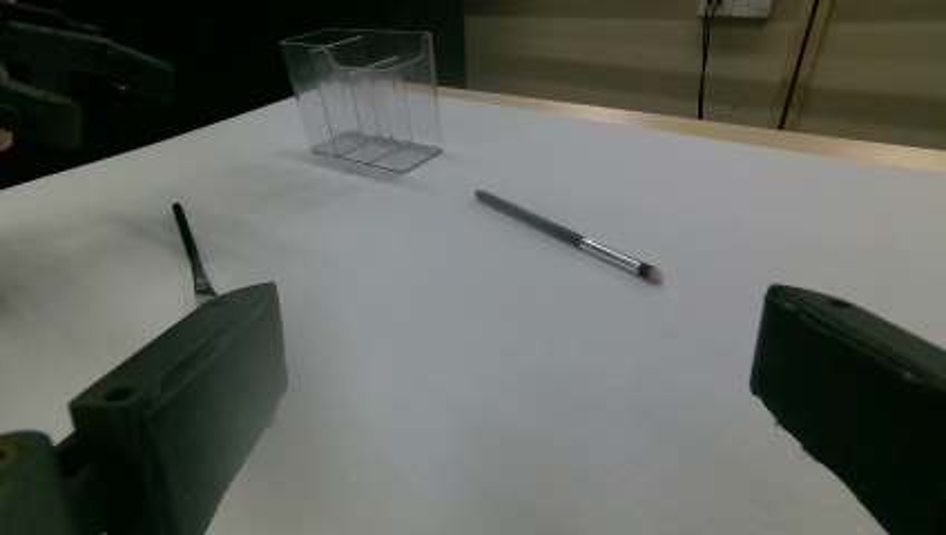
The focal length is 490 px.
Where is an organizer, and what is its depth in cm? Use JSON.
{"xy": [364, 101], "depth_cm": 38.6}
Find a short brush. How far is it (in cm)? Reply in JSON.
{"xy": [190, 253], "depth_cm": 31.8}
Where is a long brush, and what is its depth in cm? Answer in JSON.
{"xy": [565, 235], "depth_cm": 30.1}
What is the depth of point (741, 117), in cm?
134.3
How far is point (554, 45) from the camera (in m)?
1.52
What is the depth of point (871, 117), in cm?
119.4
